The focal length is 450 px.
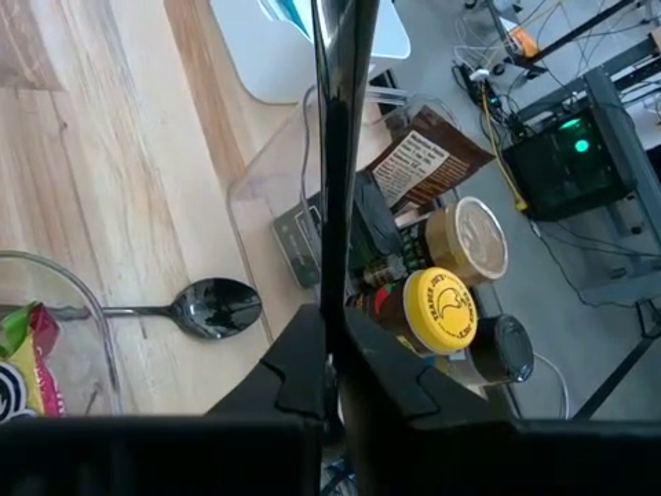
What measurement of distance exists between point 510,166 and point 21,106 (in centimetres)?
276.3

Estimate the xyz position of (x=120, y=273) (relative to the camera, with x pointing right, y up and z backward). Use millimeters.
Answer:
(-125, -15, -256)

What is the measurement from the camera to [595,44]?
3001mm

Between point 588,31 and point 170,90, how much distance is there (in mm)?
3455

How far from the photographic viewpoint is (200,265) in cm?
29.3

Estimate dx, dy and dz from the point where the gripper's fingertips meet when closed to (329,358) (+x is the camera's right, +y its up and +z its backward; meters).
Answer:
(-0.001, -0.003, 0.017)

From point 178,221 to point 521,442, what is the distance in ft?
0.932

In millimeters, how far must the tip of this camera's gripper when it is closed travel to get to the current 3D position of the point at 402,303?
158

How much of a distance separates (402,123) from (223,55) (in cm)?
16.7

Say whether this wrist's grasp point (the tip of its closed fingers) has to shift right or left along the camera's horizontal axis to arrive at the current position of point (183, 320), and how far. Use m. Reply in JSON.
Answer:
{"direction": "left", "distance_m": 0.090}

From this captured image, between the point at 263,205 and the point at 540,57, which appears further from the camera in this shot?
the point at 540,57

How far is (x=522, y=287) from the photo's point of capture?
7.781ft

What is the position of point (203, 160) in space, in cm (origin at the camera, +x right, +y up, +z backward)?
(-9.3, 6.4, -32.1)

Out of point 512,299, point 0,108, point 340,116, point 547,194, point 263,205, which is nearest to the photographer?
point 340,116

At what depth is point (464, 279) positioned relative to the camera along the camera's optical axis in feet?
0.973

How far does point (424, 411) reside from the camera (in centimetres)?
6.0

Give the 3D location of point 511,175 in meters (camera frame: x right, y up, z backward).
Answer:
(1.042, 0.418, -2.694)

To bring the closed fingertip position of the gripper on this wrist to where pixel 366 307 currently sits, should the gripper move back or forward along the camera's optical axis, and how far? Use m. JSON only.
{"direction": "forward", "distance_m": 0.179}

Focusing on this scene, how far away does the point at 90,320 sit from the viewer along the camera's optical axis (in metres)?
0.237

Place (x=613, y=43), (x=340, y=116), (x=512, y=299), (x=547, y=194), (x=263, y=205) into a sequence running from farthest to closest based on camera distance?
(x=613, y=43)
(x=547, y=194)
(x=512, y=299)
(x=263, y=205)
(x=340, y=116)

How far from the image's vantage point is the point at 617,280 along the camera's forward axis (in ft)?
9.729

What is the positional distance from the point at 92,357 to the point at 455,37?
3.078 m

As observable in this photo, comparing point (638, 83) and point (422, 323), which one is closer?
point (422, 323)

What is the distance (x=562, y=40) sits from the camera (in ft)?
9.683

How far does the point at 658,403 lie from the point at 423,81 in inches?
99.28

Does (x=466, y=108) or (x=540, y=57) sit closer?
(x=466, y=108)

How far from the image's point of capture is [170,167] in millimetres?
301
